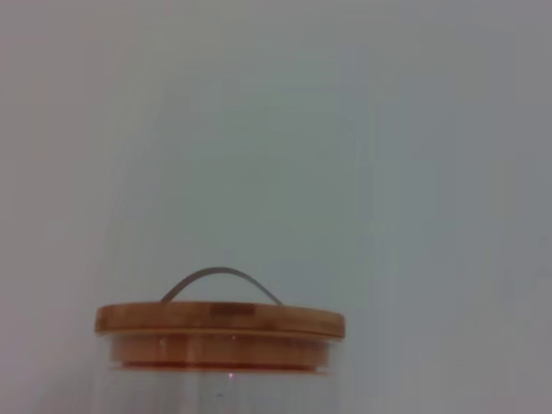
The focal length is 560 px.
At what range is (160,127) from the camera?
49.6cm

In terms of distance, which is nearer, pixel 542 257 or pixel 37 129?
pixel 37 129

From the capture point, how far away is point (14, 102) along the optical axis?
462 mm

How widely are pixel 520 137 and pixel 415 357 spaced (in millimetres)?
264

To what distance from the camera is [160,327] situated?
0.28m

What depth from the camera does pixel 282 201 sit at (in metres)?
0.51

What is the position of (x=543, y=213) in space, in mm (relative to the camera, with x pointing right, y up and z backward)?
(297, -8, -629)

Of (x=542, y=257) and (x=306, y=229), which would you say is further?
(x=542, y=257)

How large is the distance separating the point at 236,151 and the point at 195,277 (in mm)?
123

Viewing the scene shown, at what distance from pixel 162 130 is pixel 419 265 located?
282 millimetres

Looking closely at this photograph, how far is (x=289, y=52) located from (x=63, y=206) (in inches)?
10.00

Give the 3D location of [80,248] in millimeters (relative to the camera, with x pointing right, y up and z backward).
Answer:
(-153, -33, -441)

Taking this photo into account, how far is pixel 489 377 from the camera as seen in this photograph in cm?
59.4

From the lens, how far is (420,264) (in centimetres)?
56.3

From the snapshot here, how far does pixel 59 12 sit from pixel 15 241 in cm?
19.9

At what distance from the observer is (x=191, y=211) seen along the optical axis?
1.574 feet

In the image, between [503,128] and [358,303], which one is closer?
[358,303]

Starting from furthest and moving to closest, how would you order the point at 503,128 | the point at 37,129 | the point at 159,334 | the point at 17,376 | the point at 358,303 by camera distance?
the point at 503,128, the point at 358,303, the point at 37,129, the point at 17,376, the point at 159,334

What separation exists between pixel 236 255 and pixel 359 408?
7.24 inches

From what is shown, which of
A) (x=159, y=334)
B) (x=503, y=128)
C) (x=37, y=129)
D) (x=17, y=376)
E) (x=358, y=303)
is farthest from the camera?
(x=503, y=128)

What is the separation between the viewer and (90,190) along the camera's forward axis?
458mm

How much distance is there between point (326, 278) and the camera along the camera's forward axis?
516 mm

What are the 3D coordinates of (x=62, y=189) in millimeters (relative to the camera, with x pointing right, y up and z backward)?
(-171, 14, -452)
